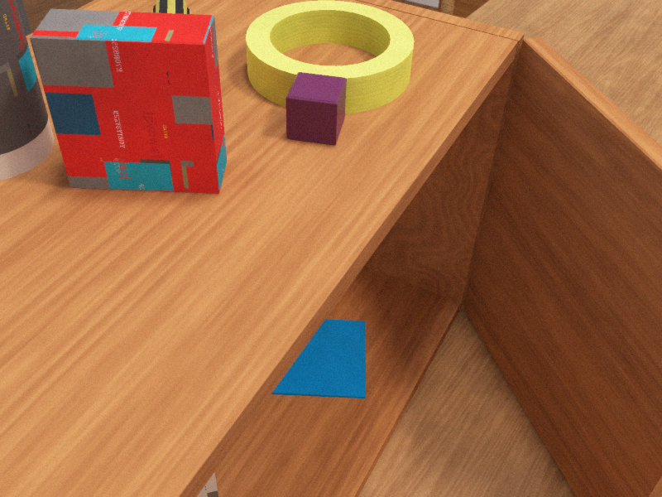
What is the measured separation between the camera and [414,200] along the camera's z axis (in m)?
0.640

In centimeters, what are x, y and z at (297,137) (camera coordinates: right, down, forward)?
(-1.9, -6.2, 40.6)

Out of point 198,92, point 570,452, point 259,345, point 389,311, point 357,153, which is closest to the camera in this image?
point 259,345

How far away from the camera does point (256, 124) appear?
42.0 cm

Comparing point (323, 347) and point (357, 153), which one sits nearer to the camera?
point (357, 153)

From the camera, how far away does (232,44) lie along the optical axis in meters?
0.491

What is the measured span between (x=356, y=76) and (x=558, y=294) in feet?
0.758

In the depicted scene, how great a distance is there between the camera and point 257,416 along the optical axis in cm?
59.0

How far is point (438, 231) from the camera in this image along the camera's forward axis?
2.128 feet

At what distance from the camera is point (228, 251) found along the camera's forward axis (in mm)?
340

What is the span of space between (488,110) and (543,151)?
0.061 m

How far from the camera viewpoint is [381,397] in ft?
1.992

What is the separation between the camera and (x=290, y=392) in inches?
23.83

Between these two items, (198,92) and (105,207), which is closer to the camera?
(198,92)

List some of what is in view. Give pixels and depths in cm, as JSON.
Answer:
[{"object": "cube", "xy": [315, 108], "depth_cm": 39.1}, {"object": "tile", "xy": [329, 363], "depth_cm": 62.9}, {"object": "box", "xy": [134, 98], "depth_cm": 33.4}]

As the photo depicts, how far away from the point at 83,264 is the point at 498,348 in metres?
0.414

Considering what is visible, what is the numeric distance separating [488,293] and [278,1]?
12.00 inches

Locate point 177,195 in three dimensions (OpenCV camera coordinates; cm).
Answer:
(-7.9, -2.7, 36.9)
